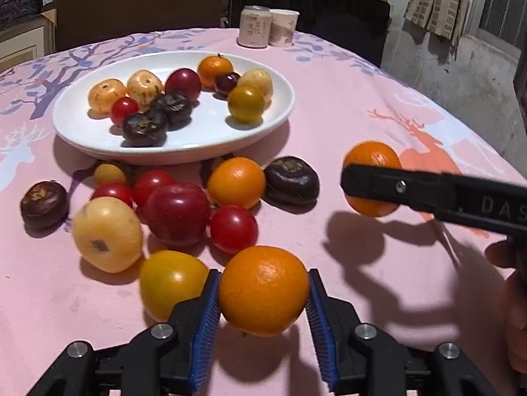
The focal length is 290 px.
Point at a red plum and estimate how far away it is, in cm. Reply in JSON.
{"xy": [176, 213], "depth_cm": 14.9}
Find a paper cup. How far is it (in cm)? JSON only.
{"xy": [283, 27], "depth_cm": 52.9}
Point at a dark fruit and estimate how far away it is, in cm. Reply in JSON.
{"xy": [290, 180], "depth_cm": 20.0}
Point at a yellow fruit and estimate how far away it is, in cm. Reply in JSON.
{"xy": [171, 282], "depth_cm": 11.7}
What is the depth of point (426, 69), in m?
1.339
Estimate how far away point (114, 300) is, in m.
0.137
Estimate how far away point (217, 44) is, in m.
0.523
